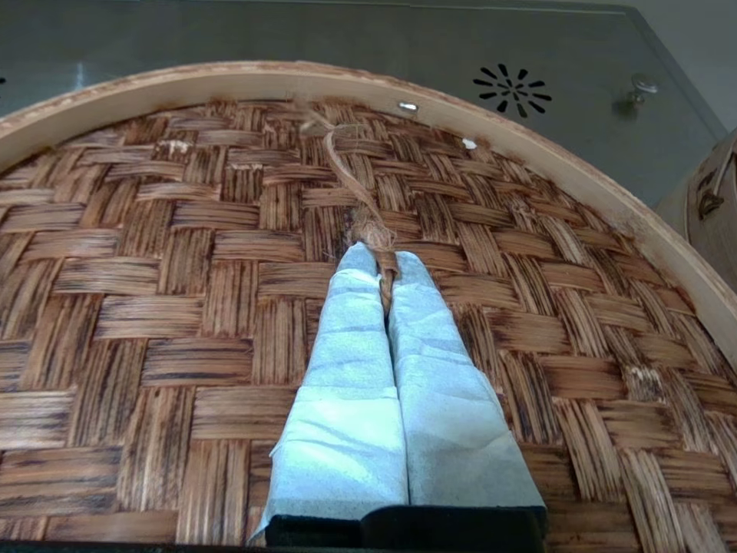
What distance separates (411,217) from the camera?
0.530 ft

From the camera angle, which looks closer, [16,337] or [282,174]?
[16,337]

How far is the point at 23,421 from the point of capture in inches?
4.11

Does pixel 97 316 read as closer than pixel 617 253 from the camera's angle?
Yes

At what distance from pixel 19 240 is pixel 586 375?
16.2cm

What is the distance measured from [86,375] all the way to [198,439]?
1.24 inches

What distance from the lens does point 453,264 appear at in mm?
154

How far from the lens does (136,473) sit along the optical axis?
103 millimetres

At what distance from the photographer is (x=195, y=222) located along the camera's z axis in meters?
0.15

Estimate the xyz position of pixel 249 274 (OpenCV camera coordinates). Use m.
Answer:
(-0.033, -0.001, 0.138)

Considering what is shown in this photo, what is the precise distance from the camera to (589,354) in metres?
0.14

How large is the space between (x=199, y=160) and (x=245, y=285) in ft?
0.18

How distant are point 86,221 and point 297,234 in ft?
0.20

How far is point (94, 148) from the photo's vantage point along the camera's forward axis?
0.16 metres

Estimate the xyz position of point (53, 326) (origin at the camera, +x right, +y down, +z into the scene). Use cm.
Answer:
(-7.9, 1.2, 11.9)

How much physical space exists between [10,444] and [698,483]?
0.16m

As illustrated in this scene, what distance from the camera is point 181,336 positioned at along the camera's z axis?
0.12 meters

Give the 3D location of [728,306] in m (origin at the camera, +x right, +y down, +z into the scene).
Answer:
(0.109, 0.009, 0.158)

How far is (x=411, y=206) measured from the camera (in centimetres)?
16.6

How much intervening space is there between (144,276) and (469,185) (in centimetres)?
11.1
